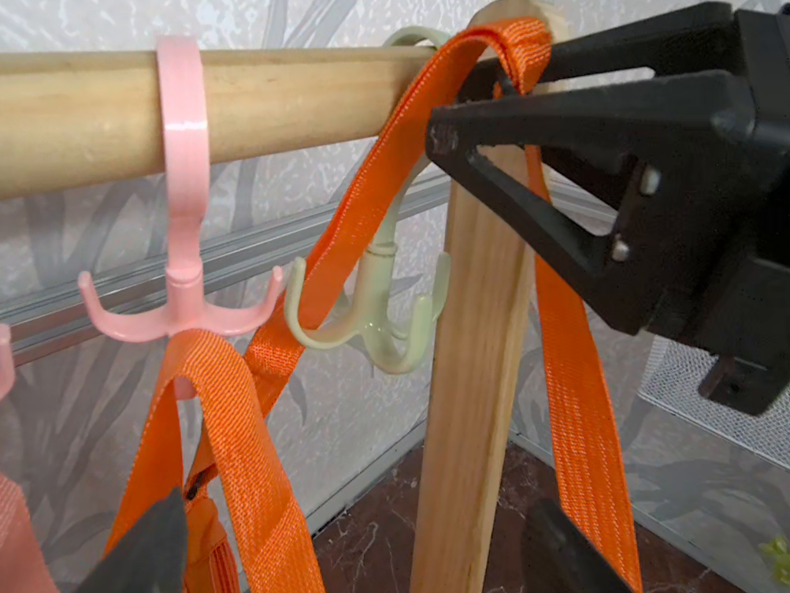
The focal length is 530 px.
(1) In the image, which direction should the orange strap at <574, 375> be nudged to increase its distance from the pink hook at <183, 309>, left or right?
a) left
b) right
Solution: b
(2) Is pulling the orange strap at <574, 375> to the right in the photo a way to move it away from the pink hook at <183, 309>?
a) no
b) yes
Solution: b
